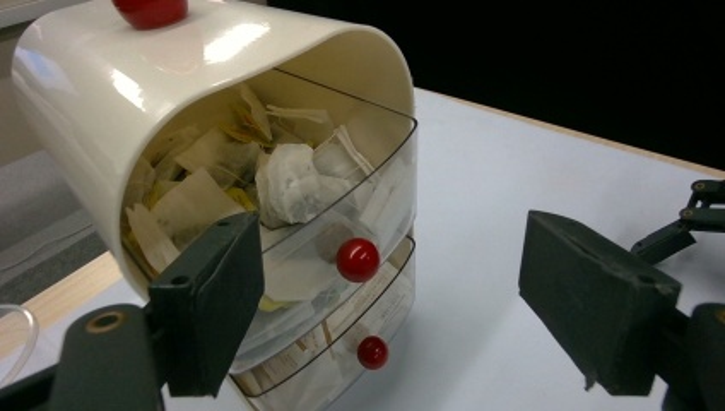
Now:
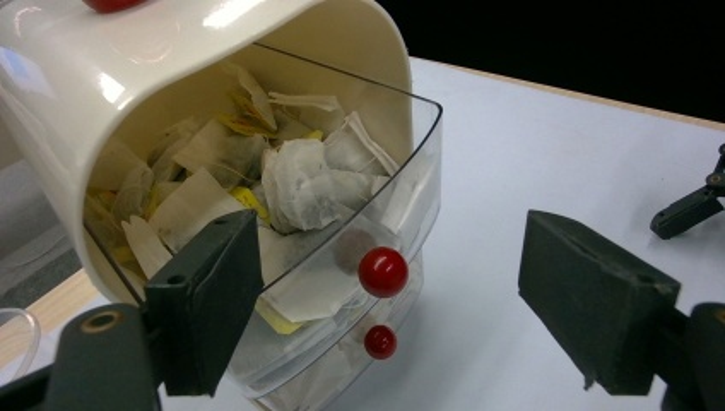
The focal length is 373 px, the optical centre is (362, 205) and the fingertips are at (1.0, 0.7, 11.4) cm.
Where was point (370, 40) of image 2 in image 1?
[378, 68]
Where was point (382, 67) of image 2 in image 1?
[387, 93]
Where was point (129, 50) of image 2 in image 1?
[163, 63]
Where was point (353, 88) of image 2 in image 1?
[343, 104]
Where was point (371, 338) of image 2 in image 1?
[364, 348]
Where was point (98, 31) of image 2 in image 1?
[135, 45]
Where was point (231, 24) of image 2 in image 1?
[255, 48]
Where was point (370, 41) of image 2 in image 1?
[378, 70]
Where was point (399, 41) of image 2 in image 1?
[405, 72]
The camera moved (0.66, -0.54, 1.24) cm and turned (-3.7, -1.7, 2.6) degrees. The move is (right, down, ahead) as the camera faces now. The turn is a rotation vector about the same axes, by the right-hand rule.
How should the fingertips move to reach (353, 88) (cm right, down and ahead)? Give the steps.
Same point in image 1: (343, 104)
Lens distortion: small
Without the rotation = (343, 104) rotated by (3.7, 1.7, -2.6) degrees = (349, 79)
Parallax in y = 79 - 88 = -9 px, too small to triangulate
Estimated depth ≈ 17.2 cm
Right of the camera = (x - centre x) · depth / focal length = (353 - 362) · 17.2 / 373 = -0.4 cm
Down from the camera = (y - centre y) · depth / focal length = (88 - 205) · 17.2 / 373 = -5.4 cm
From the fingertips = (right, down, depth) - fingertips = (-0.4, -5.4, 17.2) - (1.0, 0.7, 11.4) = (-1.4, -6.1, 5.8) cm
Between the fingers? no
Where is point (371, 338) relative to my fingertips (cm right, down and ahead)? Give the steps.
Same point in image 1: (364, 348)
Lens distortion: small
Without the rotation = (364, 348) rotated by (3.7, 1.7, -2.6) degrees = (381, 321)
Parallax in y = 321 - 338 = -17 px
Pixels from centre = 321 - 205 = 116 px
Depth = (focal length · move down - pixels from centre · move ahead) / parallax = (373 · (-0.54) - 116 · 1.24) / (-17) = (-201.42 - 143.84) / (-17) = -345.26 / (-17) = 20.3 cm
Right of the camera = (x - centre x) · depth / focal length = (371 - 362) · 20.3 / 373 = 0.5 cm
Down from the camera = (y - centre y) · depth / focal length = (338 - 205) · 20.3 / 373 = 7.2 cm
From the fingertips = (right, down, depth) - fingertips = (0.5, 7.2, 20.3) - (1.0, 0.7, 11.4) = (-0.5, 6.5, 8.9) cm
Between the fingers? no
